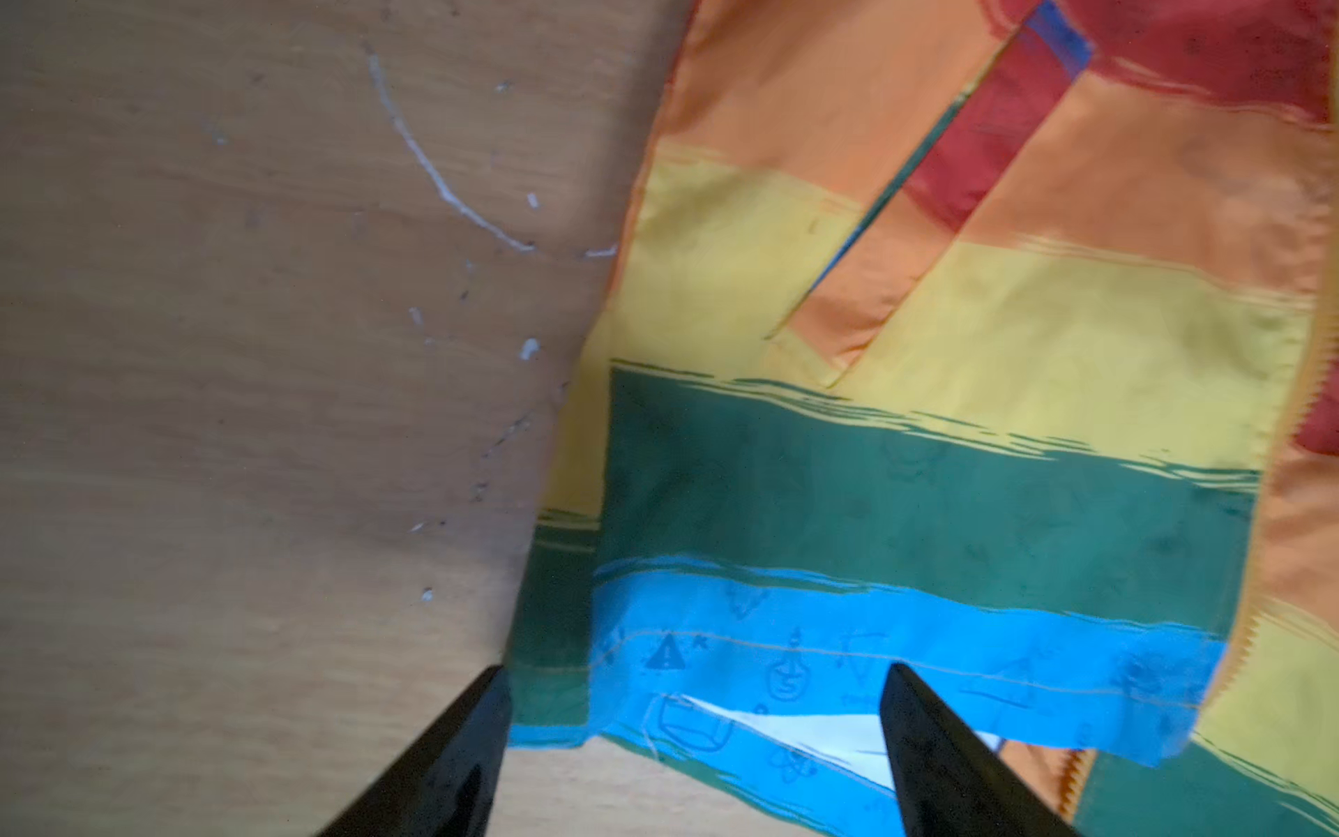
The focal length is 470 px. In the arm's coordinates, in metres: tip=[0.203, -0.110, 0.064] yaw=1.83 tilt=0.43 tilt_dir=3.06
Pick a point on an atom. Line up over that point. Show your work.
Atom: pixel (792, 764)
Going straight down, the gripper lands at: (650, 582)
Offset right in the picture ≈ 0.048 m
Offset up in the picture ≈ -0.064 m
Picture right, in the arm's axes = (cos(yaw), sin(yaw)) = (cos(1.83), sin(1.83)) = (-0.256, 0.967)
Picture up, in the arm's axes = (-sin(yaw), cos(yaw)) = (-0.967, -0.256)
Move = offset right × picture right + offset up × picture up = 0.048 × (-0.256, 0.967) + (-0.064) × (-0.967, -0.256) = (0.050, 0.063) m
Target = tip + move = (0.203, -0.110) + (0.050, 0.063) = (0.253, -0.047) m
Length of the move = √(0.050² + 0.063²) = 0.080 m
Lined up to begin with (within 0.02 m)? 0.080 ≥ 0.02, so no
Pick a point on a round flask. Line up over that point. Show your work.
Round flask: pixel (786, 676)
Going straight down, the gripper lands at: (650, 582)
Offset right in the picture ≈ 0.044 m
Offset up in the picture ≈ -0.031 m
Picture right, in the arm's axes = (cos(yaw), sin(yaw)) = (cos(1.83), sin(1.83)) = (-0.256, 0.967)
Picture up, in the arm's axes = (-sin(yaw), cos(yaw)) = (-0.967, -0.256)
Move = offset right × picture right + offset up × picture up = 0.044 × (-0.256, 0.967) + (-0.031) × (-0.967, -0.256) = (0.019, 0.050) m
Target = tip + move = (0.203, -0.110) + (0.019, 0.050) = (0.222, -0.060) m
Length of the move = √(0.019² + 0.050²) = 0.053 m
Lined up to begin with (within 0.02 m)? 0.053 ≥ 0.02, so no
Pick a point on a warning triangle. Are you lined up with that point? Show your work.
Warning triangle: pixel (664, 651)
Going straight down, the gripper lands at: (650, 582)
Offset right in the picture ≈ 0.006 m
Offset up in the picture ≈ -0.022 m
Picture right, in the arm's axes = (cos(yaw), sin(yaw)) = (cos(1.83), sin(1.83)) = (-0.256, 0.967)
Picture up, in the arm's axes = (-sin(yaw), cos(yaw)) = (-0.967, -0.256)
Move = offset right × picture right + offset up × picture up = 0.006 × (-0.256, 0.967) + (-0.022) × (-0.967, -0.256) = (0.020, 0.011) m
Target = tip + move = (0.203, -0.110) + (0.020, 0.011) = (0.223, -0.099) m
Length of the move = √(0.020² + 0.011²) = 0.023 m
Lined up (within 0.02 m)? 0.023 ≥ 0.02, so no
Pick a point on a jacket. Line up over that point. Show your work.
Jacket: pixel (920, 499)
Going straight down, the gripper lands at: (650, 582)
Offset right in the picture ≈ 0.083 m
Offset up in the picture ≈ 0.024 m
Picture right, in the arm's axes = (cos(yaw), sin(yaw)) = (cos(1.83), sin(1.83)) = (-0.256, 0.967)
Picture up, in the arm's axes = (-sin(yaw), cos(yaw)) = (-0.967, -0.256)
Move = offset right × picture right + offset up × picture up = 0.083 × (-0.256, 0.967) + 0.024 × (-0.967, -0.256) = (-0.044, 0.074) m
Target = tip + move = (0.203, -0.110) + (-0.044, 0.074) = (0.159, -0.036) m
Length of the move = √((-0.044)² + 0.074²) = 0.086 m
Lined up to begin with (within 0.02 m)? 0.086 ≥ 0.02, so no
